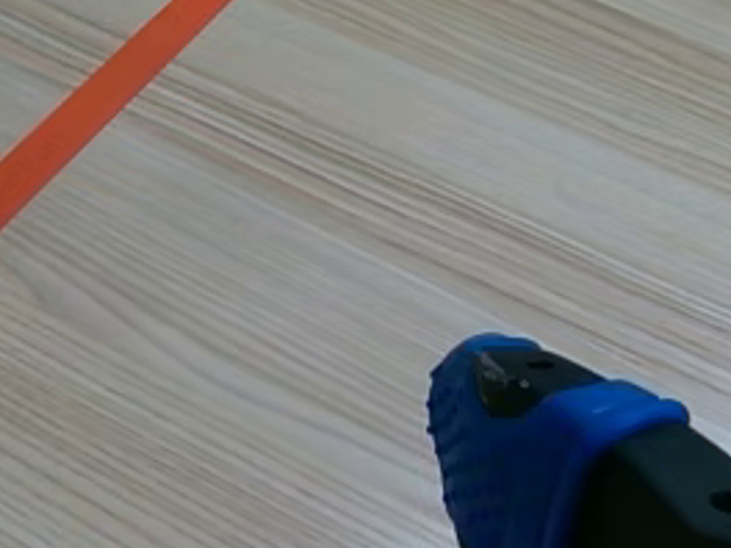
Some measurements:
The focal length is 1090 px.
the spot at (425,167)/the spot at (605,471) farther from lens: The spot at (425,167)
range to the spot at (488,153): 16.1 inches
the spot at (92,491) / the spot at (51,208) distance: 4.3 inches
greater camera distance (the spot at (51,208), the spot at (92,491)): The spot at (51,208)
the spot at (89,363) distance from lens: 13.0 inches
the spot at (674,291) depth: 14.9 inches
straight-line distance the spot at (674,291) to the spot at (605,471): 11.3 inches
